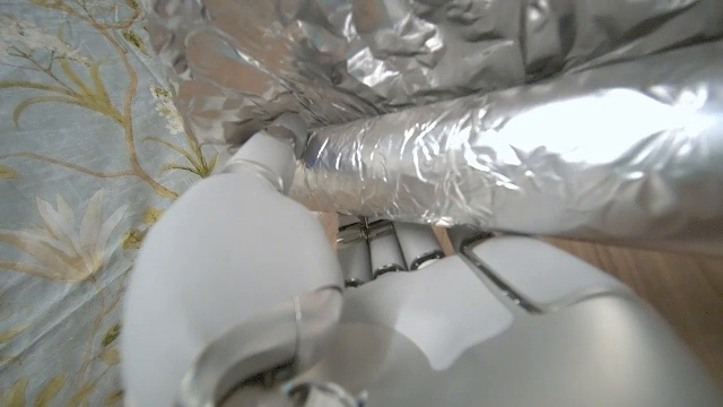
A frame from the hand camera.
Q1. Checking: how far is the point at <130, 91> from my camera right now?
A1. about 0.405 m

Q2. Camera distance of the point at <144, 137>?
A2. about 0.400 m

Q3. Please verify whether the lens is less than 0.2 m from the point at <76, 121>. Answer yes or no.
A3. no

Q4. What distance separates the point at <142, 128> from the camera?
A4. about 0.402 m

Q5. In terms of distance to the camera, which is greater: the point at <81, 148> or the point at <133, 72>?
A5. the point at <133, 72>

Q6. How far does the point at <63, 192> lie from the point of view of this shot?
A6. about 0.311 m

